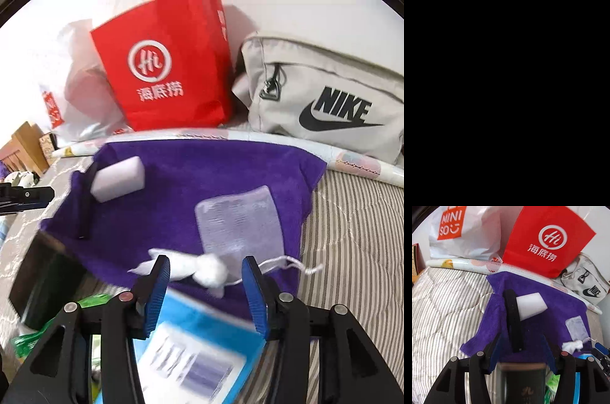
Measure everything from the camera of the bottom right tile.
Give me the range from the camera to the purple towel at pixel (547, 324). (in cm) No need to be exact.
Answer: 25cm
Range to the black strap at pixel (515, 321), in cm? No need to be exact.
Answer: 19cm
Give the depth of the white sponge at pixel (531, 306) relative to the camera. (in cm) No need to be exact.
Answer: 22cm
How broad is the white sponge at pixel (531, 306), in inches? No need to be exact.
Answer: 2in
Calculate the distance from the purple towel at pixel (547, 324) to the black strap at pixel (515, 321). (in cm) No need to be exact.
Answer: 11cm
